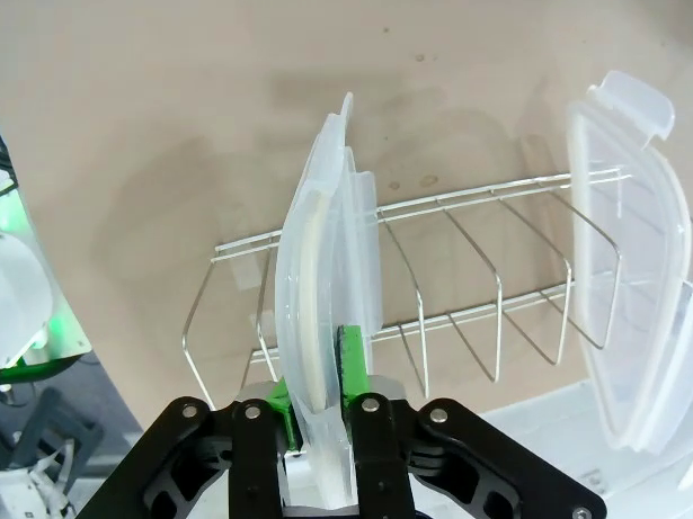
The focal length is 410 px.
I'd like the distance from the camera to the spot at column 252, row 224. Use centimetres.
25.9 cm.

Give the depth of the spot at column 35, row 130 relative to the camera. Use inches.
8.6 in.

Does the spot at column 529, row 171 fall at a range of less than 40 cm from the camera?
Yes.

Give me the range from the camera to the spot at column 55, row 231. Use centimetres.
24.8 cm.

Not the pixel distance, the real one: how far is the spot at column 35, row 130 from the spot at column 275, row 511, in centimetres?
28.7 cm.

